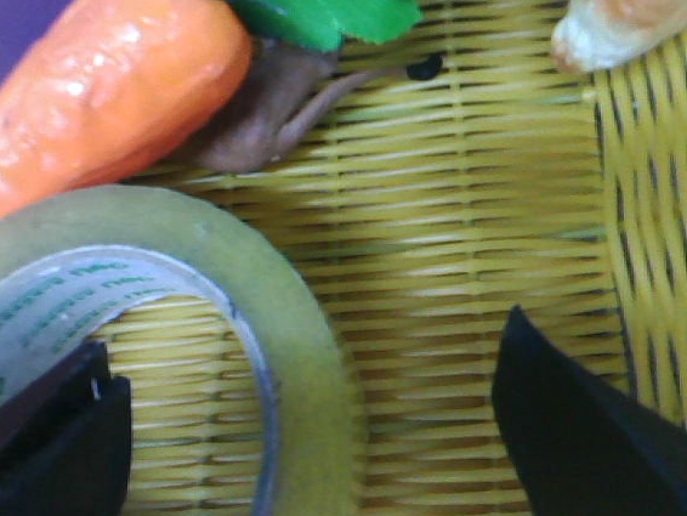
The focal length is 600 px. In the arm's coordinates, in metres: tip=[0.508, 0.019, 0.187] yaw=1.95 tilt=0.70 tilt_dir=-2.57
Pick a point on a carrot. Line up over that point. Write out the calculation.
Carrot: at (146, 55)
Going straight down, the gripper lands at: (312, 381)
Error right in the picture ≈ -0.034 m
Error up in the picture ≈ 0.072 m
Picture right, in the arm's axes = (cos(yaw), sin(yaw)) = (cos(1.95), sin(1.95)) = (-0.370, 0.929)
Picture up, in the arm's axes = (-sin(yaw), cos(yaw)) = (-0.929, -0.370)
Move = error right × picture right + error up × picture up = -0.034 × (-0.370, 0.929) + 0.072 × (-0.929, -0.370) = (-0.054, -0.058) m
Goal = tip + move = (0.508, 0.019) + (-0.054, -0.058) = (0.454, -0.039) m
Length of the move = √((-0.054)² + (-0.058)²) = 0.079 m
Lined up before moving (within 0.02 m)? 0.079 ≥ 0.02, so no
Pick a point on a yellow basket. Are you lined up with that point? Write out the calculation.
Yellow basket: at (472, 193)
Going straight down, the gripper lands at: (312, 381)
Error right in the picture ≈ 0.042 m
Error up in the picture ≈ 0.056 m
Picture right, in the arm's axes = (cos(yaw), sin(yaw)) = (cos(1.95), sin(1.95)) = (-0.370, 0.929)
Picture up, in the arm's axes = (-sin(yaw), cos(yaw)) = (-0.929, -0.370)
Move = error right × picture right + error up × picture up = 0.042 × (-0.370, 0.929) + 0.056 × (-0.929, -0.370) = (-0.068, 0.018) m
Goal = tip + move = (0.508, 0.019) + (-0.068, 0.018) = (0.440, 0.037) m
Length of the move = √((-0.068)² + 0.018²) = 0.070 m
Lined up (within 0.02 m)? 0.070 ≥ 0.02, so no
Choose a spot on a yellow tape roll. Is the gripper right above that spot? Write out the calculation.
Yellow tape roll: at (16, 298)
Going straight down, the gripper lands at: (312, 381)
Error right in the picture ≈ -0.070 m
Error up in the picture ≈ 0.021 m
Picture right, in the arm's axes = (cos(yaw), sin(yaw)) = (cos(1.95), sin(1.95)) = (-0.370, 0.929)
Picture up, in the arm's axes = (-sin(yaw), cos(yaw)) = (-0.929, -0.370)
Move = error right × picture right + error up × picture up = -0.070 × (-0.370, 0.929) + 0.021 × (-0.929, -0.370) = (0.006, -0.073) m
Goal = tip + move = (0.508, 0.019) + (0.006, -0.073) = (0.514, -0.054) m
Length of the move = √(0.006² + (-0.073)²) = 0.073 m
Lined up (within 0.02 m)? 0.073 ≥ 0.02, so no
